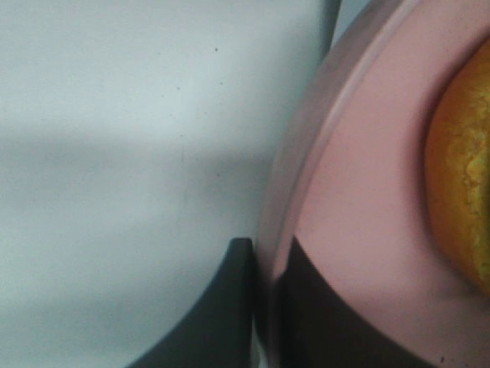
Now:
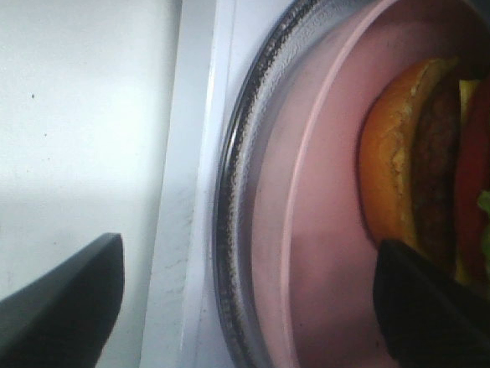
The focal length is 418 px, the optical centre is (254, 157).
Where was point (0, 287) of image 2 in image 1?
[177, 204]
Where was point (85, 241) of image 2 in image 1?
[238, 177]
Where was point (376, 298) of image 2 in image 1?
on the gripper
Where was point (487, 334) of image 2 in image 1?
on the gripper
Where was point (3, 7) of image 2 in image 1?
out of view
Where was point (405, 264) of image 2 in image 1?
on the gripper
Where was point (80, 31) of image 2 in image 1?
out of view
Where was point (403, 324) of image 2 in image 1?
on the gripper
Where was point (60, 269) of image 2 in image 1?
on the gripper
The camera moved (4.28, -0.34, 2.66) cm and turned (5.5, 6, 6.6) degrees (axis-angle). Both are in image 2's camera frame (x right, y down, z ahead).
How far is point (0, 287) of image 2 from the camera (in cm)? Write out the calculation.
Match in image 1: (177, 204)
Lens distortion: small
Corrected for the turn = (177, 204) rotated by (-5.5, -6, -6.6) degrees = (138, 258)
Parallax in x = 138 - 0 = 138 px
Pixels from centre = 138 - 254 = -116 px
Depth = (focal length × move right - pixels from centre × move ahead) / parallax = (418 × 4.28 - (-116) × 2.66) / 138 = (1789.04 - (-308.56)) / 138 = 2097.6 / 138 = 15.2 cm
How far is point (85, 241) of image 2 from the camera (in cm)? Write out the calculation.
Match in image 1: (238, 177)
Lens distortion: small
Corrected for the turn = (238, 177) rotated by (-5.5, -6, -6.6) degrees = (198, 222)
Parallax in x = 198 - 85 = 113 px
Pixels from centre = 198 - 254 = -56 px
Depth = (focal length × move right - pixels from centre × move ahead) / parallax = (418 × 4.28 - (-56) × 2.66) / 113 = (1789.04 - (-148.96)) / 113 = 1938 / 113 = 17.2 cm
